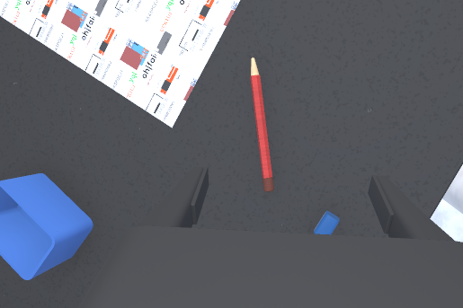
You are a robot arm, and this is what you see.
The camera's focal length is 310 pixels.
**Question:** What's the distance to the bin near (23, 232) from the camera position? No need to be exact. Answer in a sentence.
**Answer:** The bin is at a depth of 36 cm.

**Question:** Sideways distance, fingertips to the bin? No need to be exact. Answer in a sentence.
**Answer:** The lateral offset of the bin from the gripper fingertips is 29 cm to the left.

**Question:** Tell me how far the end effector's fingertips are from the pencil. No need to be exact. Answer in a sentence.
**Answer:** The gap between the jaw tips and the pencil is about 17 cm.

